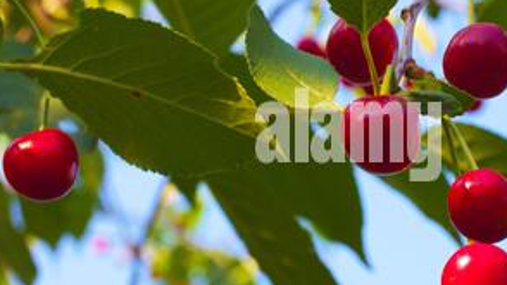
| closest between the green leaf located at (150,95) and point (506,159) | The green leaf located at (150,95) |
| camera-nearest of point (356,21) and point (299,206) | Point (356,21) |
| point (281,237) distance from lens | 0.521 m |
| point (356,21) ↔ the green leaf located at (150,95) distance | 0.066 m |
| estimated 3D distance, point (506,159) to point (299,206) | 0.068 m |
